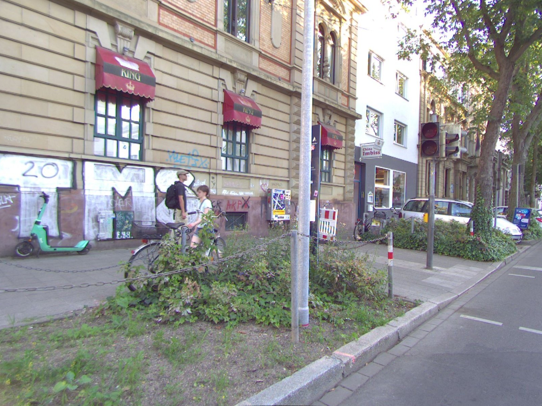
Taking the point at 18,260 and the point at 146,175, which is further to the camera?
the point at 146,175

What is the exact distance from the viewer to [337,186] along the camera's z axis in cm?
1474

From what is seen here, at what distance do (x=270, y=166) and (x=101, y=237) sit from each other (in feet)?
19.2

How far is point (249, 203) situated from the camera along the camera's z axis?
10758 millimetres

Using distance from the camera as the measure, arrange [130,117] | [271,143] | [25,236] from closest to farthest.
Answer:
[25,236], [130,117], [271,143]

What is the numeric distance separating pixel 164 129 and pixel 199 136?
107 cm

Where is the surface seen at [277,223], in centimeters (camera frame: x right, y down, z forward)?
(11, 31, 526)

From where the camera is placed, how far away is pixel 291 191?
1221 cm

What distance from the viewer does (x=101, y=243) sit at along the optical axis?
24.9 feet

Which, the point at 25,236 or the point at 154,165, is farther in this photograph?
the point at 154,165

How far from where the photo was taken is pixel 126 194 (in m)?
7.94

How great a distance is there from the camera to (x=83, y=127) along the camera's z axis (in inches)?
289

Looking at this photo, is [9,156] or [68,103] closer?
[9,156]

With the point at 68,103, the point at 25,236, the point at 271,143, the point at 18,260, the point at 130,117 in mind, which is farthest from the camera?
the point at 271,143

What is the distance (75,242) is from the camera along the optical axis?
6881 millimetres

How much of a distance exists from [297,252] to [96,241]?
472 centimetres

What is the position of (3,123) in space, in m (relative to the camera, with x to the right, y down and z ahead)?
(-4.95, -1.42, 6.40)

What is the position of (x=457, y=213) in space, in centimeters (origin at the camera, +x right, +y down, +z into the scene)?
(743, 40, 1300)

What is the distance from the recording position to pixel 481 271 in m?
7.31

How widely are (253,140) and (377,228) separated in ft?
16.2

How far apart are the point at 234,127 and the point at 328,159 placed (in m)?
4.85

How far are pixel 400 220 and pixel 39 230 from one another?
1081 centimetres

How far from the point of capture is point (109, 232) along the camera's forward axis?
25.3ft
